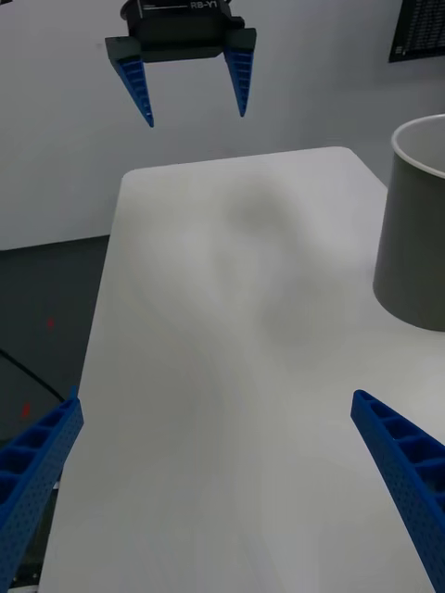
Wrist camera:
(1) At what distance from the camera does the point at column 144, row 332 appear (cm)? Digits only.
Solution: 54.3
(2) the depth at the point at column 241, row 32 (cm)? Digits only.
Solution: 42.1
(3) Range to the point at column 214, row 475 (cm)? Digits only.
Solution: 38.7
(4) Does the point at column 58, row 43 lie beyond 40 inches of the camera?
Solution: yes
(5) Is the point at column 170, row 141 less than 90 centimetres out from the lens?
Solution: no
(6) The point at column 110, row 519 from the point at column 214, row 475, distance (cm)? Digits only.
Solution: 11.1
